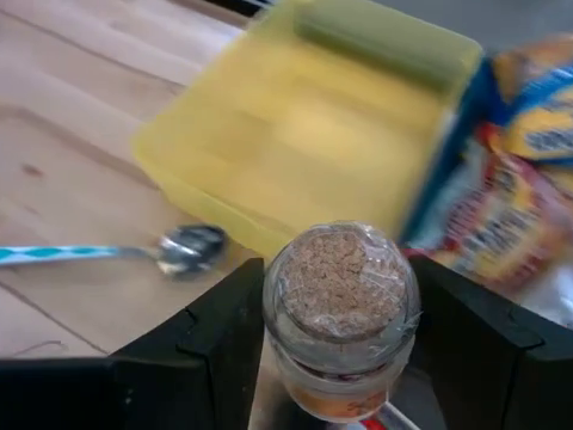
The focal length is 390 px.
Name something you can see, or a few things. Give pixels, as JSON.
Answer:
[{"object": "small glass spice jar", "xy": [340, 298]}]

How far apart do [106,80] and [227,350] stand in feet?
1.311

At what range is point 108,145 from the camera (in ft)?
1.171

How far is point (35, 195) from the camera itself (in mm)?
331

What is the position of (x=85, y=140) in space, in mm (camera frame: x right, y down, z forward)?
(-182, -68, 360)

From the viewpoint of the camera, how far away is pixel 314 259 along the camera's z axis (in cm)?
9.1

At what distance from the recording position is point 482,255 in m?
0.214

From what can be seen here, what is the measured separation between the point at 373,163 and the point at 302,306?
0.279m

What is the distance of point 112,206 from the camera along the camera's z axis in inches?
12.83

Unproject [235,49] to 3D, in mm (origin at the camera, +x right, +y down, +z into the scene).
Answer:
(-42, -139, 328)

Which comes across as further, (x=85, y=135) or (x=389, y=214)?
(x=85, y=135)

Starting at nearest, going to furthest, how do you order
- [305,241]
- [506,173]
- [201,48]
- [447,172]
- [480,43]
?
[305,241] < [506,173] < [447,172] < [480,43] < [201,48]

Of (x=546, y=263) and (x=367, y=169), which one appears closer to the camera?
(x=546, y=263)

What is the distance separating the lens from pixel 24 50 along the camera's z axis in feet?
1.372

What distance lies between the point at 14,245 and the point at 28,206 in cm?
3.5

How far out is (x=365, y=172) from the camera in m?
0.341

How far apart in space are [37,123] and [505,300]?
0.414 m

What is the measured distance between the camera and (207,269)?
11.70 inches
